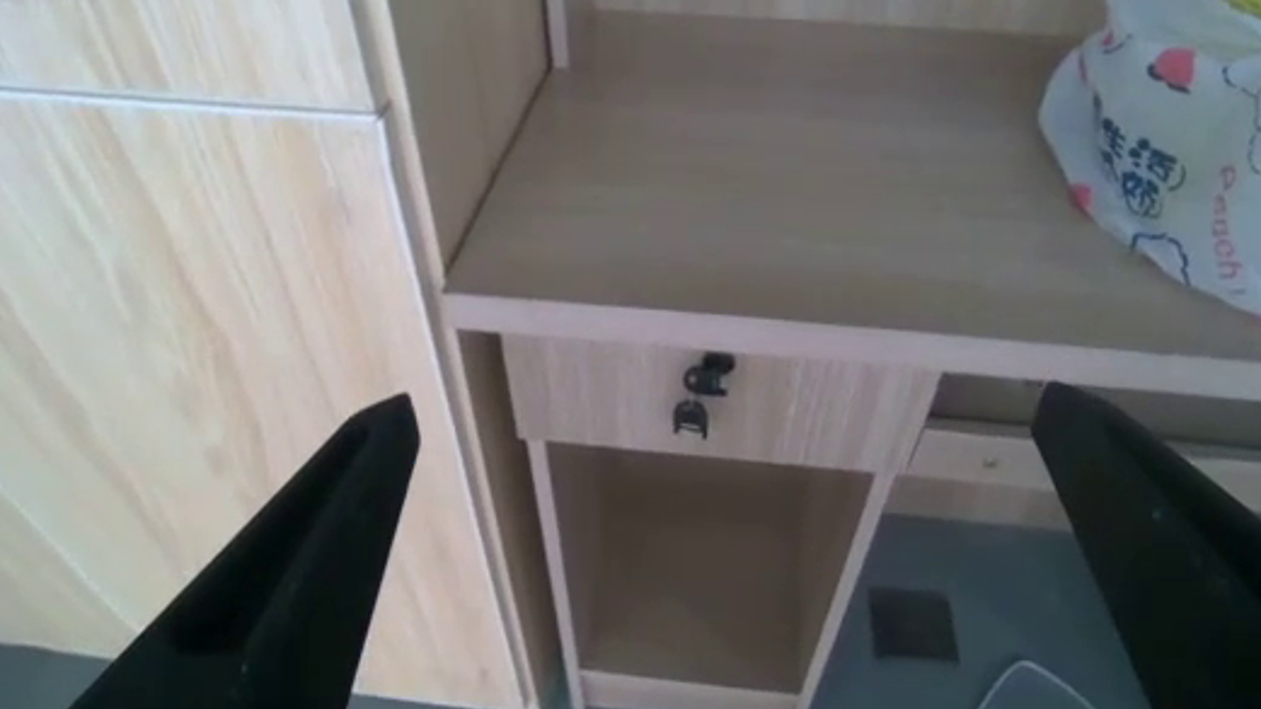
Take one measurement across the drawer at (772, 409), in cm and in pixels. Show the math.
Actual span ≈ 27.4 cm
Opposite edges: (512, 388), (918, 422)
Apparent span = √((918 − 512)² + (422 − 388)²) = 407 px
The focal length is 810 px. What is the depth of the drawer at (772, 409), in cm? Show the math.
Depth = focal length × actual span ÷ apparent span = 810 × 27.4 ÷ 407 = 54.5 cm
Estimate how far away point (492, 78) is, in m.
0.55
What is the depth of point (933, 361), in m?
0.48
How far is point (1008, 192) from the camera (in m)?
0.57
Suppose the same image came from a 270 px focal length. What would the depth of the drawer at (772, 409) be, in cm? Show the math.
Depth = focal length × actual span ÷ apparent span = 270 × 27.4 ÷ 407 = 18.2 cm
